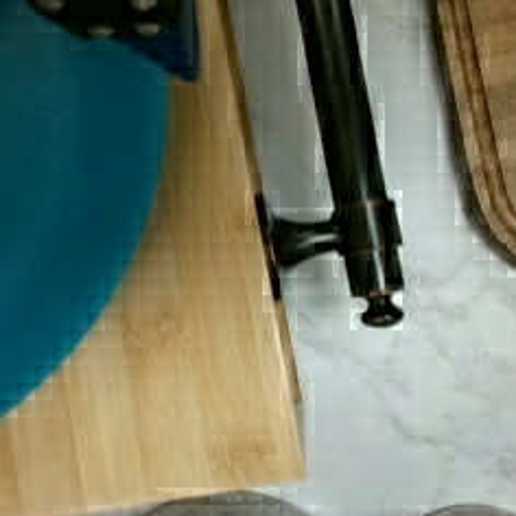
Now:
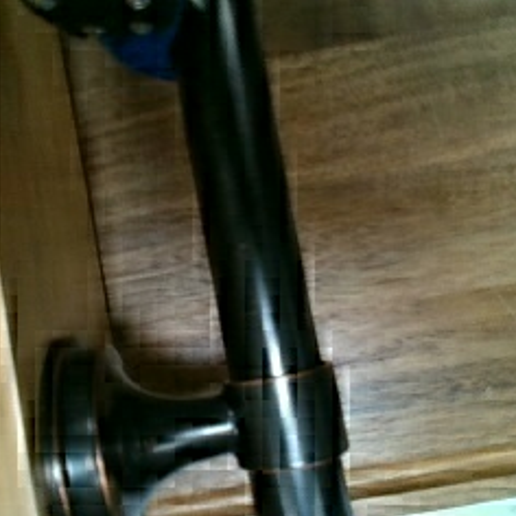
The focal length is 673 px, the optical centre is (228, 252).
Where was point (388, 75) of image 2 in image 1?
out of view
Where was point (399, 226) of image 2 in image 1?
out of view
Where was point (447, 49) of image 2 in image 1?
out of view
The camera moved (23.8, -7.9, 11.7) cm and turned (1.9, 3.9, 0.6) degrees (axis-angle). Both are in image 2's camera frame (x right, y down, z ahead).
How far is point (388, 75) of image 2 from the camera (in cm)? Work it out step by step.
Match in image 1: out of view, so can't triangulate
Depth ≈ 22.3 cm
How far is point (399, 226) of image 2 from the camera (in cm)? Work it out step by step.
Match in image 1: out of view, so can't triangulate
Depth ≈ 21.9 cm
